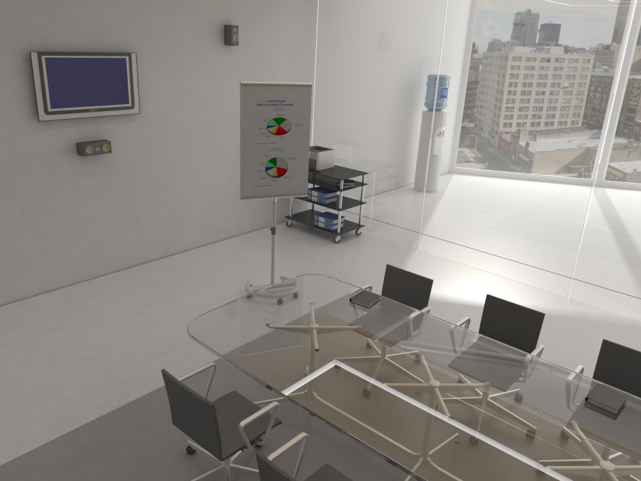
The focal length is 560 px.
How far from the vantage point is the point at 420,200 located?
6863 millimetres

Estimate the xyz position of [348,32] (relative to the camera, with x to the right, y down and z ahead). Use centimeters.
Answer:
(35, -261, 699)

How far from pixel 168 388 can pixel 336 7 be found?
5.61 m

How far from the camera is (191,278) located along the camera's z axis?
5926mm

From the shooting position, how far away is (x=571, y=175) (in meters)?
5.62

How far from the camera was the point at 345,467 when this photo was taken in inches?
135

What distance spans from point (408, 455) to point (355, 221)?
5.25 meters

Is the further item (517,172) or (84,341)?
(517,172)

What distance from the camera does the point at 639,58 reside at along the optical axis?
5.00 metres

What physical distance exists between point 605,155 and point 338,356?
12.1ft

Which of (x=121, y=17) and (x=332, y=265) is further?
(x=332, y=265)

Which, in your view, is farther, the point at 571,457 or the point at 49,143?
the point at 49,143

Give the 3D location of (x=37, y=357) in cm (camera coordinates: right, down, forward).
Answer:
(-224, 93, 439)

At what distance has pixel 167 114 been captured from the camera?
5.96 m

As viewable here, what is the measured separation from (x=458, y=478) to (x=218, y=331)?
1.72 m

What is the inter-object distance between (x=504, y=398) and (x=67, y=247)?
4.37 metres

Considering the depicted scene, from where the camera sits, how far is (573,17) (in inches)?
208

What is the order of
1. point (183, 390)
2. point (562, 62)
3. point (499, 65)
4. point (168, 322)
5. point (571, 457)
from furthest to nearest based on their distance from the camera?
1. point (499, 65)
2. point (562, 62)
3. point (168, 322)
4. point (183, 390)
5. point (571, 457)

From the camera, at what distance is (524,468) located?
2.50 metres

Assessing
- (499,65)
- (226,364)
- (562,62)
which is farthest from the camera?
(499,65)

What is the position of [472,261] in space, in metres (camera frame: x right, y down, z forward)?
(1.80, 0.25, 6.59)

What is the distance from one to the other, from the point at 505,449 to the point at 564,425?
41cm

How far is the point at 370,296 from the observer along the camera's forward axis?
13.1 ft
